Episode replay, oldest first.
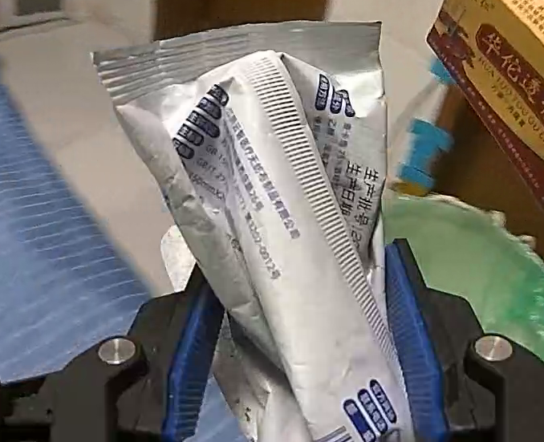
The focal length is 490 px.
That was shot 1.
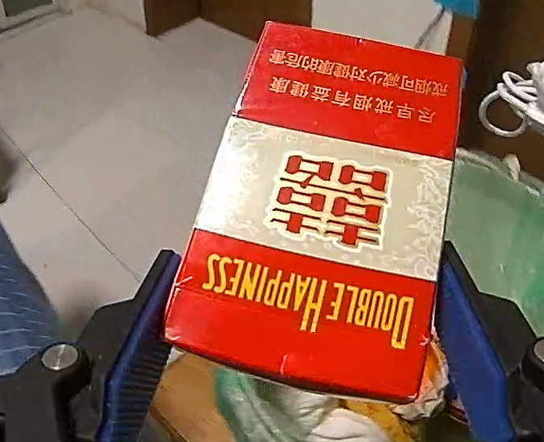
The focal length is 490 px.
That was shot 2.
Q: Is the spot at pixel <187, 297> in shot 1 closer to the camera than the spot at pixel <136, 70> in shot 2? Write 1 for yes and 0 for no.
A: 1
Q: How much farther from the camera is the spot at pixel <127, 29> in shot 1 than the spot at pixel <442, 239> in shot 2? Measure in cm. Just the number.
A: 213.5
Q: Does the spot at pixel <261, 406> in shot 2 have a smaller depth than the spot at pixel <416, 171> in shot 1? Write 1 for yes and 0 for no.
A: 1
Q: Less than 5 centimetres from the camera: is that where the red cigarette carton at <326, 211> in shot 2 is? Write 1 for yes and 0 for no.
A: 0
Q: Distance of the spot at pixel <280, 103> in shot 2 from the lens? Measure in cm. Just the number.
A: 12.5
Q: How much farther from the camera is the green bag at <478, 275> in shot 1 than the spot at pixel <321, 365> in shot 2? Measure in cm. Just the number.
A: 36.3
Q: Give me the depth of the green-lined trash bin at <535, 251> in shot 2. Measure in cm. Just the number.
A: 32.8
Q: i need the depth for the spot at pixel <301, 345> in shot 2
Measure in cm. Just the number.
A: 10.5
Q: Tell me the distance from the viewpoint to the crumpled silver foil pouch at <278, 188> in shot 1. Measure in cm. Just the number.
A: 8.6
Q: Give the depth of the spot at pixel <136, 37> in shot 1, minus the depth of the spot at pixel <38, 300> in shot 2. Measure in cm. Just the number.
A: 195.7
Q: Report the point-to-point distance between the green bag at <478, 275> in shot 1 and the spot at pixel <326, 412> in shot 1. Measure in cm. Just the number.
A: 43.3
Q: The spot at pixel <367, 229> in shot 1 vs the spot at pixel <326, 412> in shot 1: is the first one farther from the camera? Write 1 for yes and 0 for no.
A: 1
